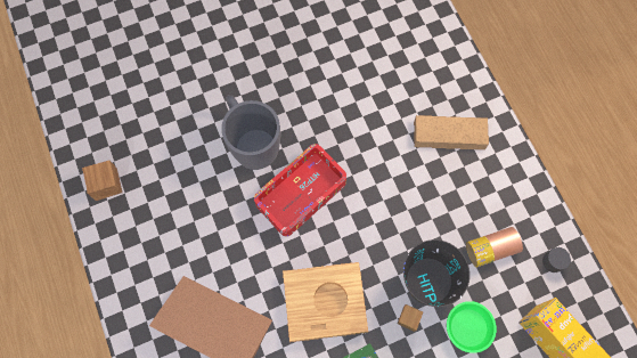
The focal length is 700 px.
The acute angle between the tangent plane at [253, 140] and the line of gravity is 90 degrees.
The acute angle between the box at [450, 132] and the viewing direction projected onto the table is 87 degrees.
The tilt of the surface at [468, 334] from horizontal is 0 degrees.
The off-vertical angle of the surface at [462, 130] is 90 degrees.
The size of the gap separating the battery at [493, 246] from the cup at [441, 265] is 2.8 cm.
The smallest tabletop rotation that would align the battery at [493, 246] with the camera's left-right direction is 18 degrees.
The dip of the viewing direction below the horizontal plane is 73 degrees.
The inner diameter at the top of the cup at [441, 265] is 7.5 cm.
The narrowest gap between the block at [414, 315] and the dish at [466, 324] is 2.9 cm.
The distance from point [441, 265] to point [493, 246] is 6.8 cm.
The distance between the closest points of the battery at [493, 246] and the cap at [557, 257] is 3.0 cm.
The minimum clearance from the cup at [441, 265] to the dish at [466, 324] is 1.2 cm.
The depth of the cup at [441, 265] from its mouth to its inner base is 6.1 cm.
